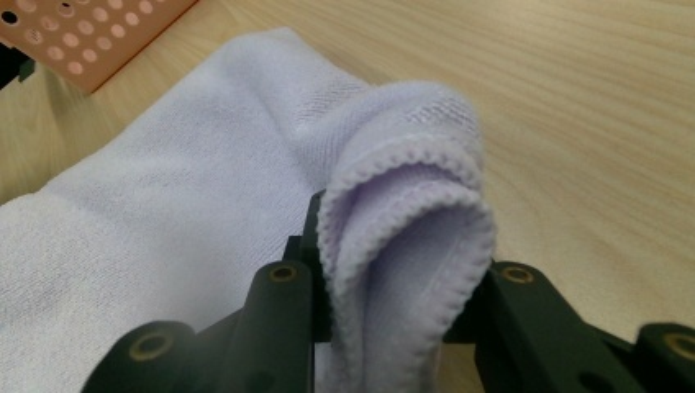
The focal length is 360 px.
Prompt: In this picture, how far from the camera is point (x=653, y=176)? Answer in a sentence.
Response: It's roughly 0.105 m from the lens.

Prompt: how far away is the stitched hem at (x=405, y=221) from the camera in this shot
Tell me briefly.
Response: Somewhere near 0.068 m.

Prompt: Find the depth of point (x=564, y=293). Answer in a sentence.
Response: The depth is 0.100 m.

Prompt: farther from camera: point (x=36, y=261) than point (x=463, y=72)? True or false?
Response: False

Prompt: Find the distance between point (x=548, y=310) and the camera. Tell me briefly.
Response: Close to 0.062 m.

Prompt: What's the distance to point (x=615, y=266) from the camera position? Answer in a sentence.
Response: It's roughly 0.098 m from the lens.

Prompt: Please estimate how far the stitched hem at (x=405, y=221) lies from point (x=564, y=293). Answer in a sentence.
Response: That's roughly 0.064 m.

